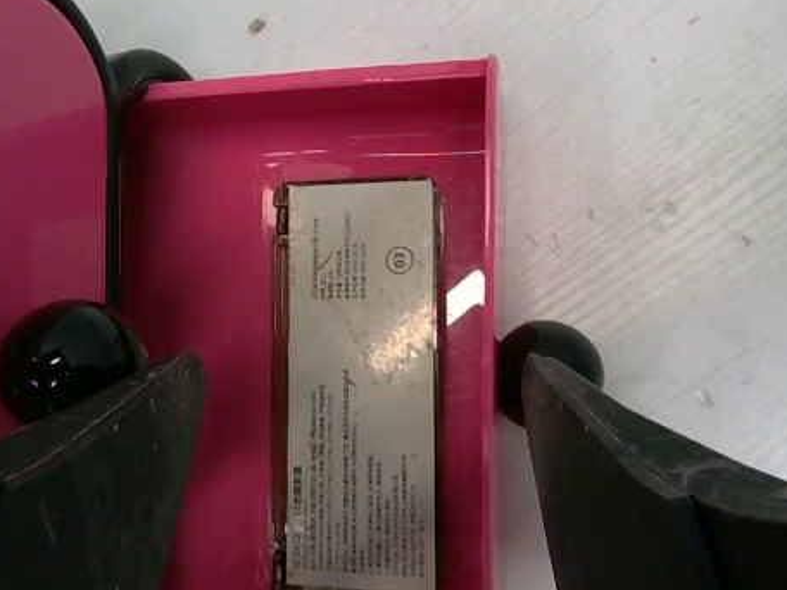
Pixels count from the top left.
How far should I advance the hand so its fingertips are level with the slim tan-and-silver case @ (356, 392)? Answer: 23 mm.
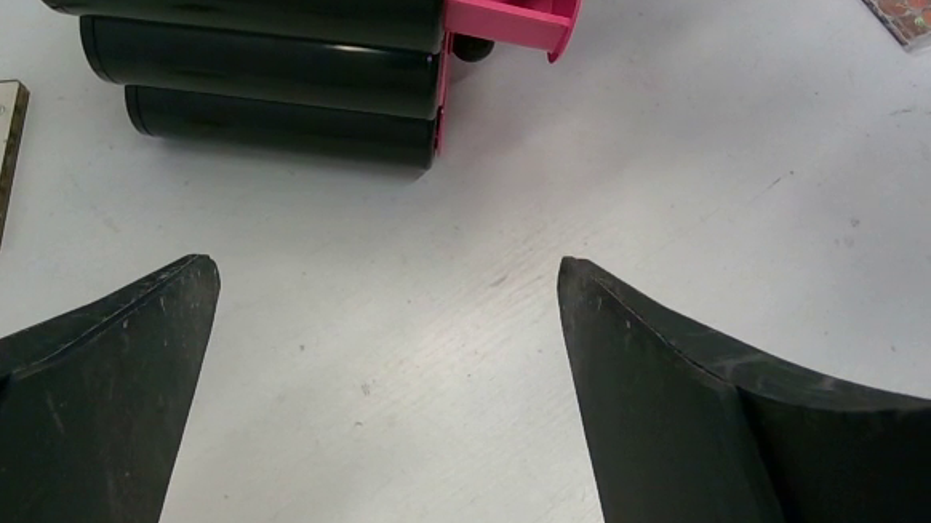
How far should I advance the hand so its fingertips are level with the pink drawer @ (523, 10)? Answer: 161 mm.
